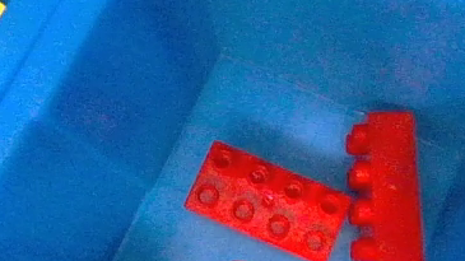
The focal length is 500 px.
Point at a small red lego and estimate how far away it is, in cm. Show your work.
Location: (382, 176)
Edge pixels: (357, 191), (418, 189)
Size in pixels = sqrt((418 - 357)^2 + (191 - 189)^2) = 61 px
Real size ≈ 2.6 cm
Distance = focal length * real size / size in pixels = 500 * 2.6 / 61 = 21.3 cm
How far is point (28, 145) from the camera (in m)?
0.12
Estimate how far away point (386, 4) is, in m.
0.15
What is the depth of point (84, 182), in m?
0.16
